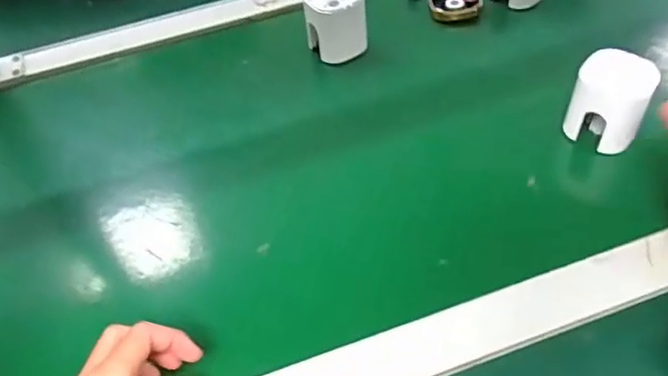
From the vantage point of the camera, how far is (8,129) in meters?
0.597

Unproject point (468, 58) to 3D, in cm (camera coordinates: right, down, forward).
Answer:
(14.1, -13.5, 60.8)

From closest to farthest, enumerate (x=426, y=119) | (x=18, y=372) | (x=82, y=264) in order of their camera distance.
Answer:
(x=18, y=372), (x=82, y=264), (x=426, y=119)

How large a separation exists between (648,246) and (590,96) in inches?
5.00

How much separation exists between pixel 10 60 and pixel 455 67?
1.584ft

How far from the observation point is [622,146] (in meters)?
0.484

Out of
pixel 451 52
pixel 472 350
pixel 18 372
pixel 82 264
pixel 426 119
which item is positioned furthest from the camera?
pixel 451 52

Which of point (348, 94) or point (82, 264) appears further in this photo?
point (348, 94)

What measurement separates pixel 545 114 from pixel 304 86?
0.757ft

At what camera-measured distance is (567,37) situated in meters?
0.628

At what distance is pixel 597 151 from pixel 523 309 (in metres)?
0.180

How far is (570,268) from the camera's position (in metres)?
0.417

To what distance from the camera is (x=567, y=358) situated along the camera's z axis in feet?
1.241

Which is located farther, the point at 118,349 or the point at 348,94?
the point at 348,94

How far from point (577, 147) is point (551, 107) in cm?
5.2

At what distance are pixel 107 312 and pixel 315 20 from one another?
0.329 m

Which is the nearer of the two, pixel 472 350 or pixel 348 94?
pixel 472 350

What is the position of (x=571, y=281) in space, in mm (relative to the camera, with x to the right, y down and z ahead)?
(165, 65, 409)

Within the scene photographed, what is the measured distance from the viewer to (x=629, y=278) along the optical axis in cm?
40.7

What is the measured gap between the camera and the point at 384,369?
39.0cm

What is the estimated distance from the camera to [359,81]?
0.582 meters

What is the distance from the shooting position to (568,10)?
2.147ft

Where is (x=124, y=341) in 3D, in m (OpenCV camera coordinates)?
(-0.125, 0.091, 0.353)
